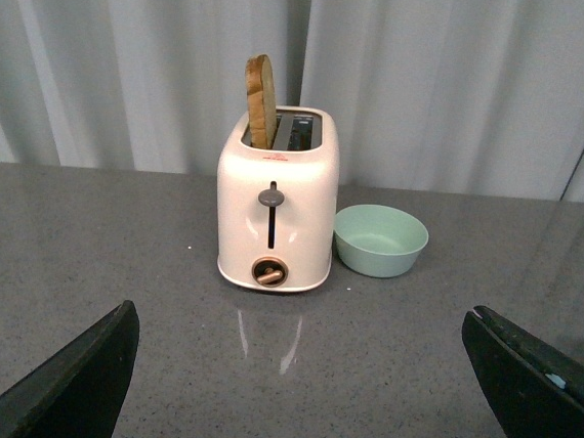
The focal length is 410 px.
**Question:** distance gripper fingertips→the cream toaster @ (277,215) in m? Just the number.
**Answer:** 0.305

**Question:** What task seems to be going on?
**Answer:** The robot seems to be handling bread at a toaster.

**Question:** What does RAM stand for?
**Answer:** Random access memory

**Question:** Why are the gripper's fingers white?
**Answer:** They're black, not white.

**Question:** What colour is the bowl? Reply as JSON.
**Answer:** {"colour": "pale green"}

